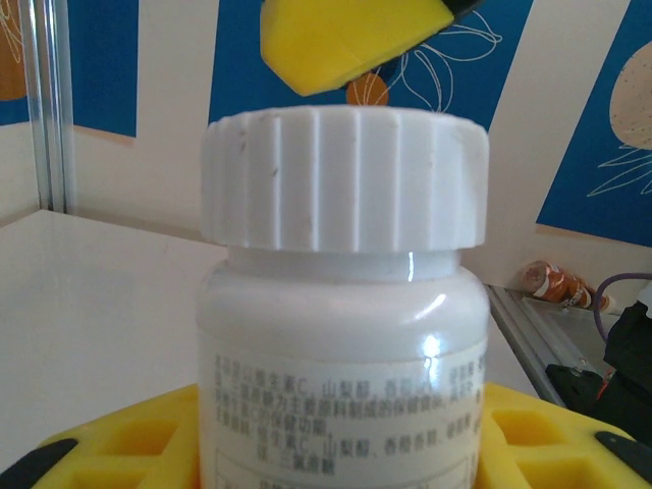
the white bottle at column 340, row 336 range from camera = 4.4 centimeters
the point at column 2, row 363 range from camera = 34.1 centimeters
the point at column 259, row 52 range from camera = 57.1 centimeters
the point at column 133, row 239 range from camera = 58.4 centimeters
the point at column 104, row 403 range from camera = 32.5 centimeters
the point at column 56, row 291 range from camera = 44.1 centimeters
